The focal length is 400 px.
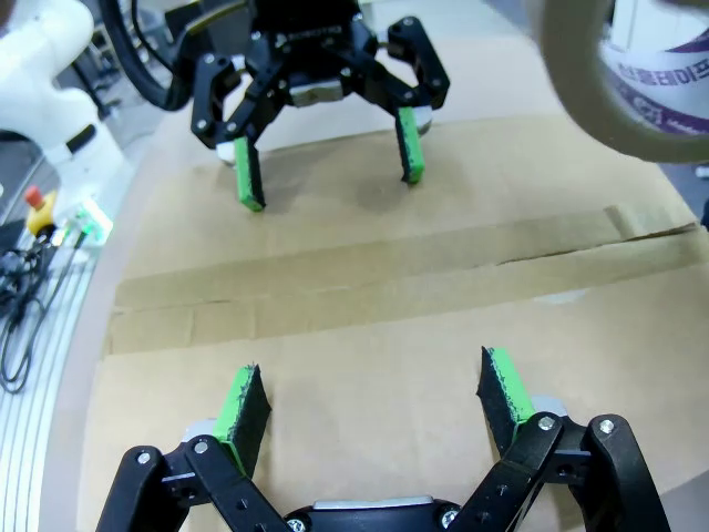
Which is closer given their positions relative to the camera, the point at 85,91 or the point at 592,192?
the point at 592,192

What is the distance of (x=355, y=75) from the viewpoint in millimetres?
211

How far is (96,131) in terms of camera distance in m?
0.49

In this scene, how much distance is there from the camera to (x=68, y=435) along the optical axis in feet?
0.87

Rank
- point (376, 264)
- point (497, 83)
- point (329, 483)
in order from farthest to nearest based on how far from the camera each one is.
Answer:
1. point (497, 83)
2. point (376, 264)
3. point (329, 483)

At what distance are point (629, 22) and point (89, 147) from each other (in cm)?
251.5

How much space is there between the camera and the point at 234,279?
0.20m

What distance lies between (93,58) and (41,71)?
3381 mm

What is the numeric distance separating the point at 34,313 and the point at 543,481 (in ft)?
2.44

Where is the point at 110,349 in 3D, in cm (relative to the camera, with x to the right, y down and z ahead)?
(-12.5, 3.8, 17.8)

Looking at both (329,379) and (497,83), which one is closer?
(329,379)

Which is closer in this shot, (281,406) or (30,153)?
(281,406)

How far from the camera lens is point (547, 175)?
21.0 centimetres

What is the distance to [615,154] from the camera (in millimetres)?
215

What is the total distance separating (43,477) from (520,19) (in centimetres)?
346.3

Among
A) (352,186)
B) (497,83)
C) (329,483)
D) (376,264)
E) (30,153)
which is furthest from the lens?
(30,153)

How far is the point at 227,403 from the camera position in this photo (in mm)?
118

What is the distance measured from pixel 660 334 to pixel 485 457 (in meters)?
0.10

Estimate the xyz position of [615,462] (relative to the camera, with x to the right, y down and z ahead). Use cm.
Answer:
(6.0, 4.4, 7.3)

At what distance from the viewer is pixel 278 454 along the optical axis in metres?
0.14

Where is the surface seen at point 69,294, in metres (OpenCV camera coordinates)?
(-0.465, 0.032, 0.544)

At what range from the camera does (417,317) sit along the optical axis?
0.17 meters

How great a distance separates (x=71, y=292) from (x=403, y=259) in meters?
0.60
